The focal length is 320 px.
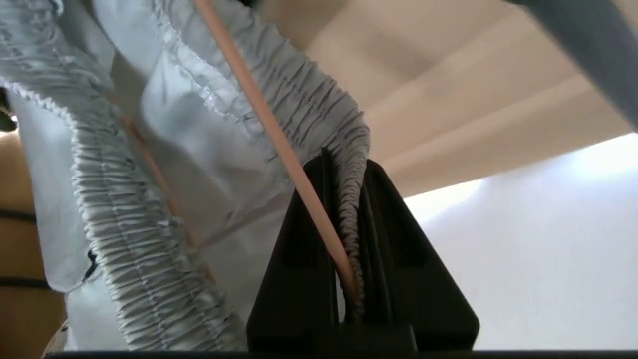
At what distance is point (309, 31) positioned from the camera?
1.601 feet

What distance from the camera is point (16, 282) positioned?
0.77 metres

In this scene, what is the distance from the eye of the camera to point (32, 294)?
0.78m
